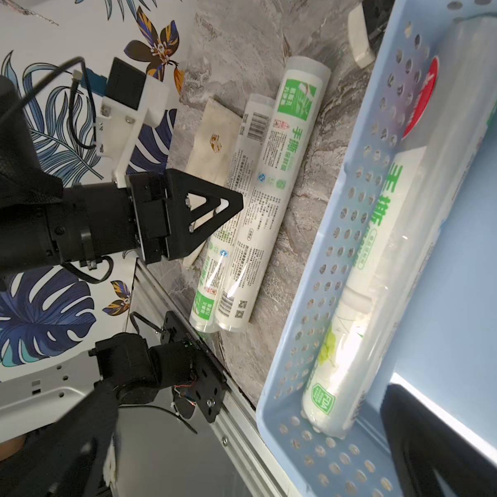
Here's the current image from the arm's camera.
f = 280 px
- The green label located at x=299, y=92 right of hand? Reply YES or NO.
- YES.
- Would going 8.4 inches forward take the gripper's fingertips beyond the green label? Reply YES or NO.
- NO.
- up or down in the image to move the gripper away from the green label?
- Down.
